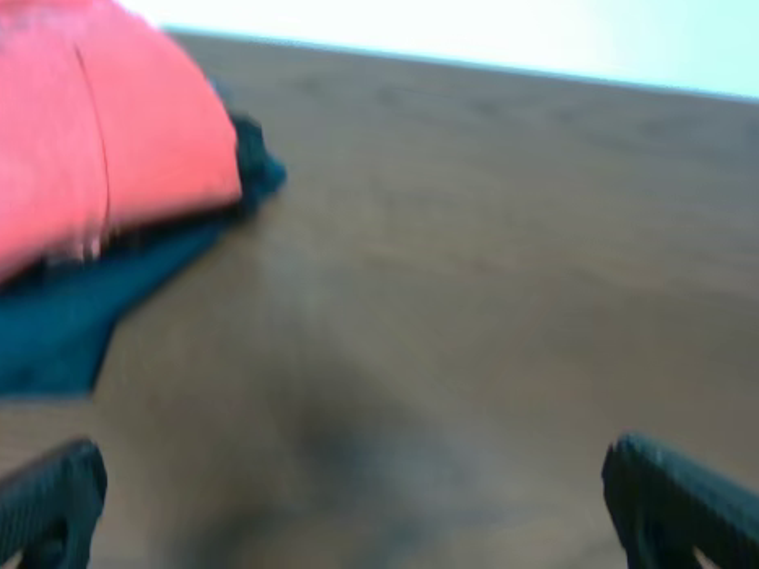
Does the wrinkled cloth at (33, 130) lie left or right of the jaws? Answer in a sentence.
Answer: The answer is left.
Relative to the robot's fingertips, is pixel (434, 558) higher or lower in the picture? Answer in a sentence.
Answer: In the picture, pixel (434, 558) appears lower than the robot's fingertips.
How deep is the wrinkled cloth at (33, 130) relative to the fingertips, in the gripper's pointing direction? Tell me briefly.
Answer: Around 18.2 centimeters forward.
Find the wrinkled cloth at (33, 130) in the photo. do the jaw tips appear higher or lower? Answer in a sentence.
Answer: The jaw tips are lower in the photo.
